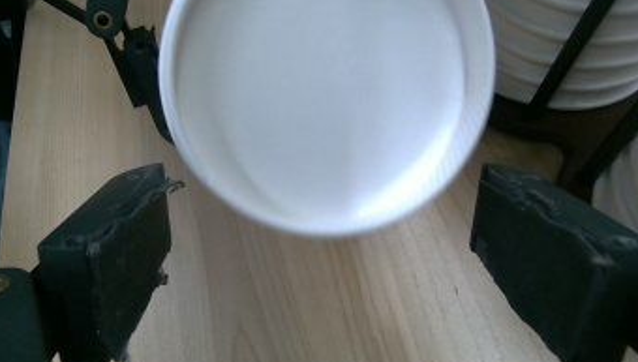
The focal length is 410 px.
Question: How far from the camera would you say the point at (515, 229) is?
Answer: 8.5 centimetres

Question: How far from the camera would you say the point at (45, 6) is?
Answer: 30.4 centimetres

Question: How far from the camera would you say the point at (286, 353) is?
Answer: 17.3 centimetres

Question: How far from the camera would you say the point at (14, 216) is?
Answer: 21.9 centimetres

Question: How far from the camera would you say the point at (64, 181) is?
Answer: 22.6 centimetres

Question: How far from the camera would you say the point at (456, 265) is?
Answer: 18.1 centimetres

